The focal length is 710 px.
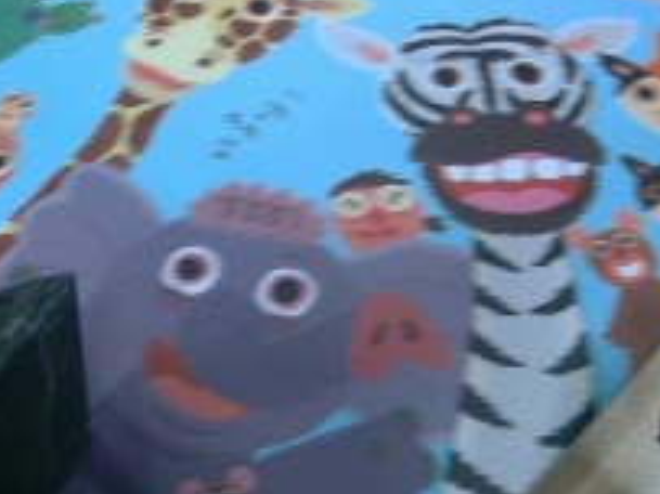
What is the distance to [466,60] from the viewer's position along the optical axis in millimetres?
142

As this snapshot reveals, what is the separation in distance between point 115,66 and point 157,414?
72mm

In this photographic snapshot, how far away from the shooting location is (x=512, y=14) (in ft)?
0.493

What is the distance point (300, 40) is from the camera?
14.4 centimetres

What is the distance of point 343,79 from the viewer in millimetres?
138

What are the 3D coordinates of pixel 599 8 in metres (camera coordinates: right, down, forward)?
(0.057, -0.050, 0.152)

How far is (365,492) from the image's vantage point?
96mm

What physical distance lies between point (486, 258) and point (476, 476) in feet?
0.120

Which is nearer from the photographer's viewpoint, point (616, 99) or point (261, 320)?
point (261, 320)

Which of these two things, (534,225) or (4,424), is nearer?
(4,424)

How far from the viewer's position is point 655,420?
0.366 feet

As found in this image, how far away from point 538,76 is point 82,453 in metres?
0.107

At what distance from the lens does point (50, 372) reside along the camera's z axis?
7.8 cm

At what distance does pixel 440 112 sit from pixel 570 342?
50mm

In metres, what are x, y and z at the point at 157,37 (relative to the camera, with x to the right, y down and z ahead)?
(-0.034, -0.042, 0.143)

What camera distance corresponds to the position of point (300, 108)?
0.134 metres

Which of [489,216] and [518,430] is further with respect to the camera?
[489,216]

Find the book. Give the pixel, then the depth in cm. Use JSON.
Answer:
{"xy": [274, 147], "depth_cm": 12.9}
